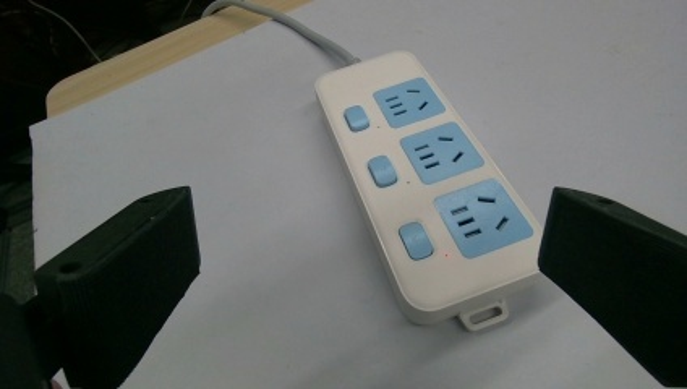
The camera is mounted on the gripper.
Q: How far do you reckon point x=482, y=320 is from the strip at x=430, y=179? It may not be in the frame, in which case answer absent.
A: 7.2 centimeters
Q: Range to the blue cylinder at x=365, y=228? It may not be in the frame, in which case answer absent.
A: absent
